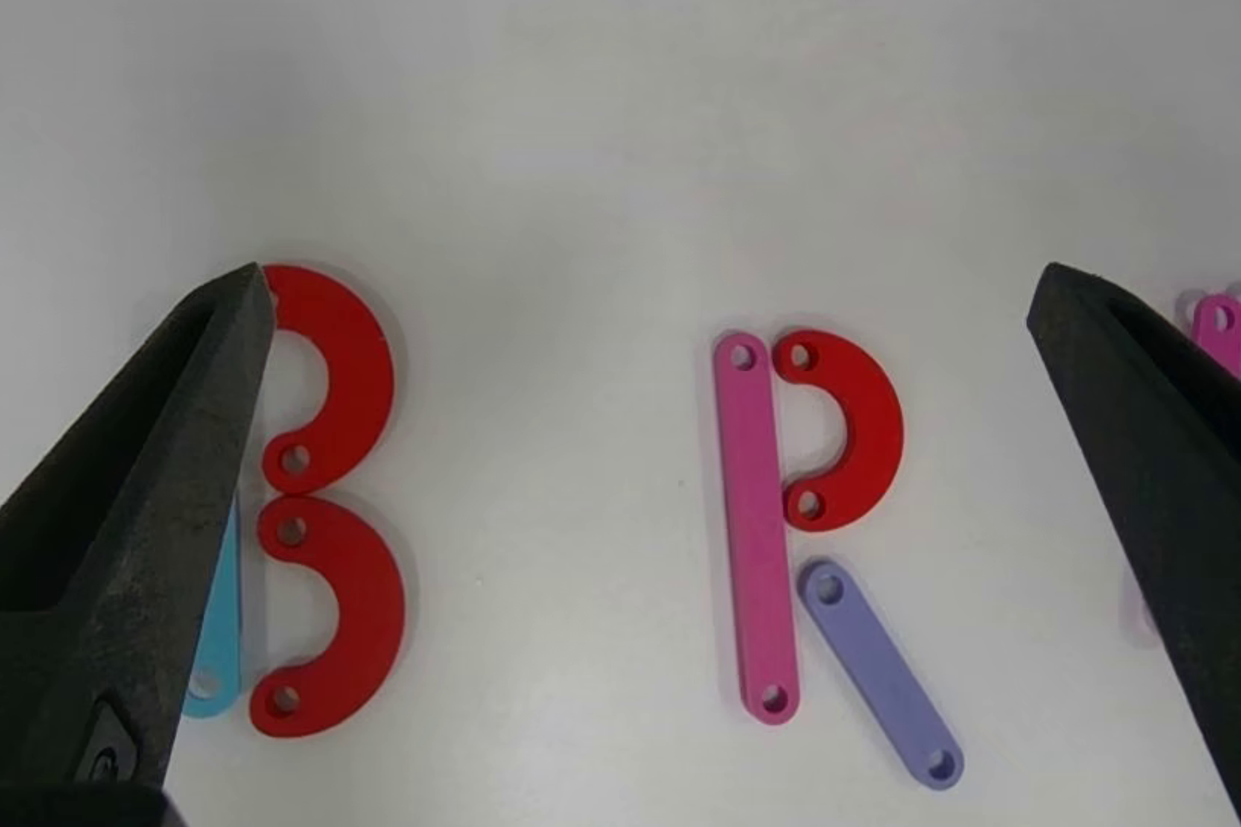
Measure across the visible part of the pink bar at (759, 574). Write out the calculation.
Real size ≈ 13.2 cm
Edge pixels: (739, 331), (772, 724)
Apparent size = sqrt((772 - 739)^2 + (724 - 331)^2) = 394 px
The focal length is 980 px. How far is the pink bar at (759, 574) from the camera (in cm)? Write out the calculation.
Distance = focal length * real size / apparent size = 980 * 13.2 / 394 = 32.8 cm
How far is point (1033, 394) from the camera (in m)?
0.359
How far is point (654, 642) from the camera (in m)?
0.325
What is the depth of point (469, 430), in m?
0.323
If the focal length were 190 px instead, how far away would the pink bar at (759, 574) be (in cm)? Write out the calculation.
Distance = focal length * real size / apparent size = 190 * 13.2 / 394 = 6.4 cm
